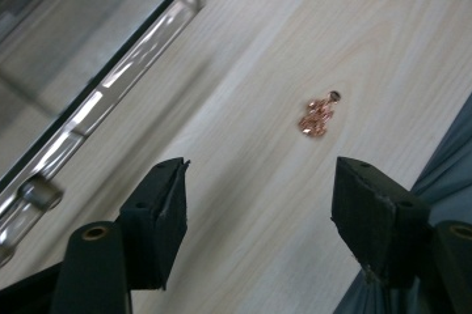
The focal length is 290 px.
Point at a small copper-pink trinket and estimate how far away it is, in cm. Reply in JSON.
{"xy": [317, 115], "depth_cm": 15.8}
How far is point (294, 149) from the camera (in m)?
0.155
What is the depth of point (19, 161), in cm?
14.3
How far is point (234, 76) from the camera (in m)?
0.157
